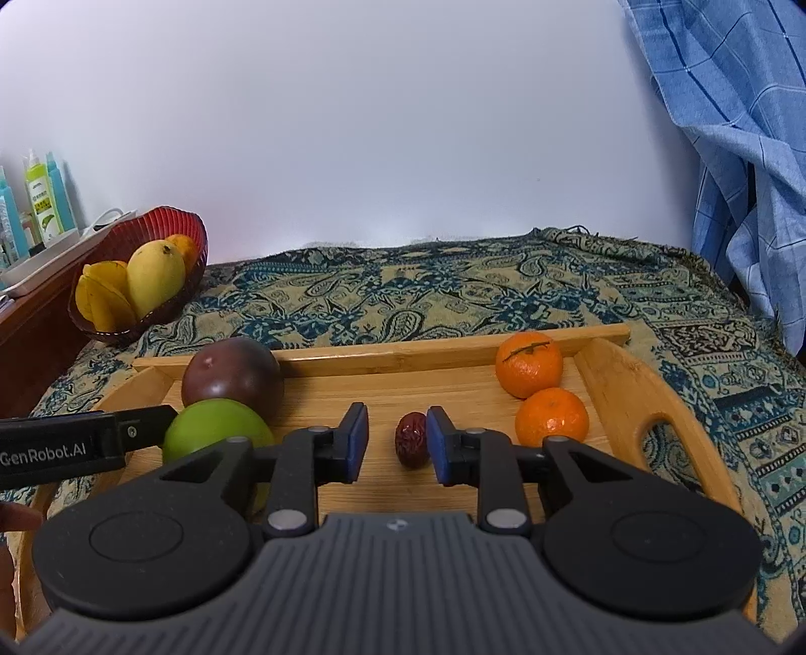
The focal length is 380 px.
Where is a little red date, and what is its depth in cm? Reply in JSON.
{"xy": [412, 440], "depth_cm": 17.5}
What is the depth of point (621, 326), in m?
0.223
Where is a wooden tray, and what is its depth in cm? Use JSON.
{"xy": [611, 397], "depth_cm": 18.4}
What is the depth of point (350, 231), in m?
0.568
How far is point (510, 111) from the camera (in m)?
0.457
